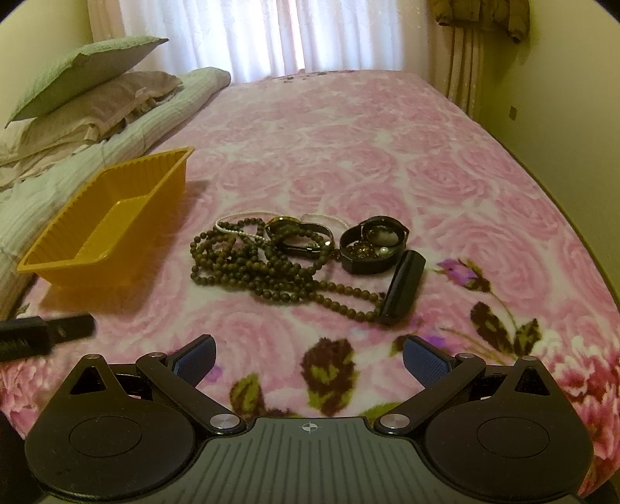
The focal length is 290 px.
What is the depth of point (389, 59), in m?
1.424
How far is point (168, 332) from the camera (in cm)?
23.6
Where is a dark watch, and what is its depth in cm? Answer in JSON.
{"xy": [371, 247], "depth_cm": 27.2}
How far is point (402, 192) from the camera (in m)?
0.348
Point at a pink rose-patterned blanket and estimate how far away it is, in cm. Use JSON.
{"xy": [347, 145], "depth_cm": 48.1}
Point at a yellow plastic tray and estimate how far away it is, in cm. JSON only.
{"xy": [95, 244], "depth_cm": 35.4}
